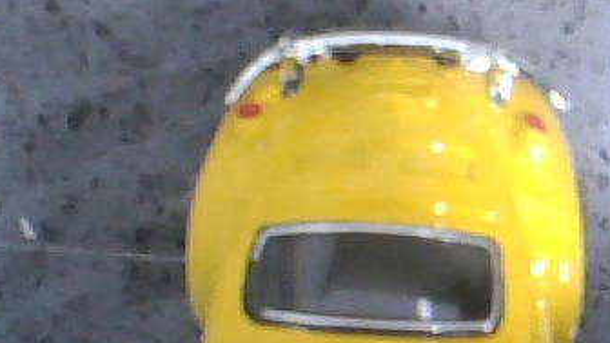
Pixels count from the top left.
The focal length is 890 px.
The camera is 11.5 centimetres above the floor.
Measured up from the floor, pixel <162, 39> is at 0.0 centimetres.
